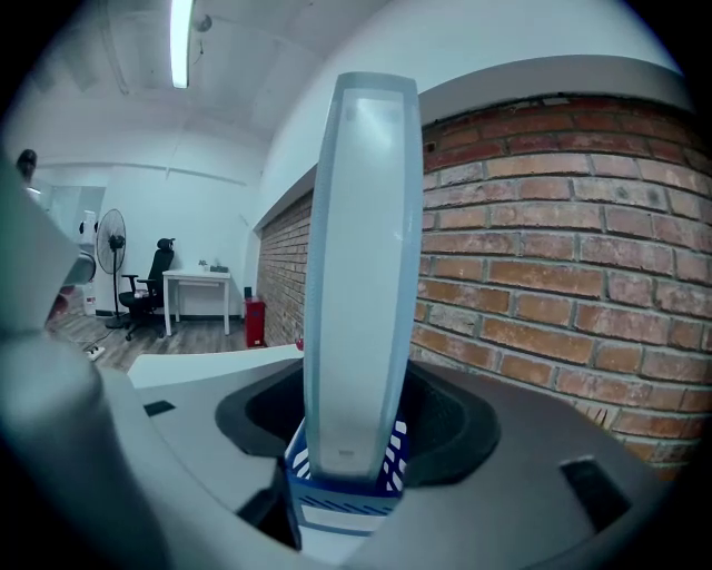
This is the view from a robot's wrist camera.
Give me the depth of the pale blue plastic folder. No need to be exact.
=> 6 centimetres
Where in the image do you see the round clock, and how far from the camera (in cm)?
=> no round clock in this image
